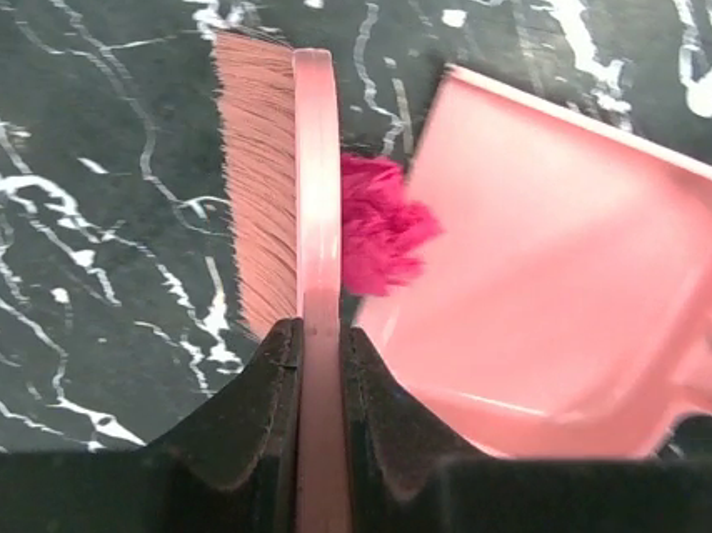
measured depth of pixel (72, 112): 234 millimetres
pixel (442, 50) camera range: 233 millimetres
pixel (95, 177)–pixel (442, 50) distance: 138 millimetres
